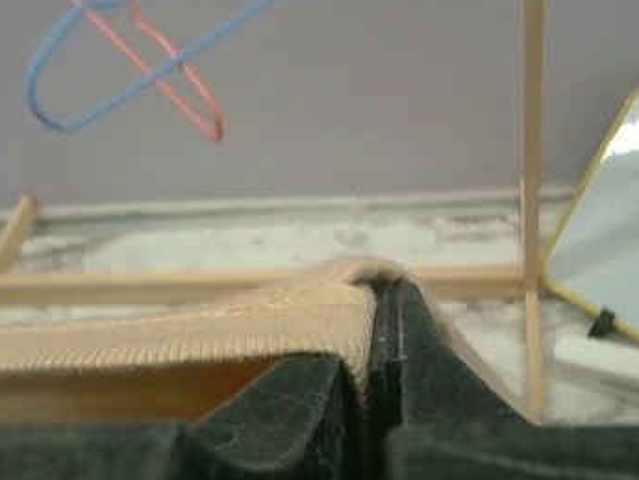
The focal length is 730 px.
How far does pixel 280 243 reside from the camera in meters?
0.817

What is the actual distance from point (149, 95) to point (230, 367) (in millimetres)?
681

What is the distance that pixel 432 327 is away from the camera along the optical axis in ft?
0.375

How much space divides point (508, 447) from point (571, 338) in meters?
0.636

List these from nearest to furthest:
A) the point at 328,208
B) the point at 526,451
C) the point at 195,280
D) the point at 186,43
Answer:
1. the point at 526,451
2. the point at 186,43
3. the point at 195,280
4. the point at 328,208

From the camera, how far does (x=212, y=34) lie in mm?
678

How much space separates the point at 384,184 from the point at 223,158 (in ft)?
0.595

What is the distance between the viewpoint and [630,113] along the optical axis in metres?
0.651

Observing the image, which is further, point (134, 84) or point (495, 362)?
point (134, 84)

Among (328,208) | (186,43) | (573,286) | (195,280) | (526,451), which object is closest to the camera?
(526,451)

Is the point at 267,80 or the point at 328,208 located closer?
the point at 267,80

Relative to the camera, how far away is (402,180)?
2.670 ft

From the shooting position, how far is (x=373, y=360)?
0.332 ft

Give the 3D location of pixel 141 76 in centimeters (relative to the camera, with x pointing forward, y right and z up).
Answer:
(74.3, -17.5, 16.3)

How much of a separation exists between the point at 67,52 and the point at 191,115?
0.130 m

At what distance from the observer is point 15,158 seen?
868 millimetres

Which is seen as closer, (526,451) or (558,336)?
(526,451)

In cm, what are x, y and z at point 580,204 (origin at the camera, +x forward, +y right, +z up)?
(66.9, 24.8, 3.3)

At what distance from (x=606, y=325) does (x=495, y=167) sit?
224 mm

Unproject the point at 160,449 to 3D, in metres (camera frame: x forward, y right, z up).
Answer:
(0.035, -0.007, -0.010)

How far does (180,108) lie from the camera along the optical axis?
77.2cm

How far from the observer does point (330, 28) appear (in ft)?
2.185

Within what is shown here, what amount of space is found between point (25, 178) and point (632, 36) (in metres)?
0.691
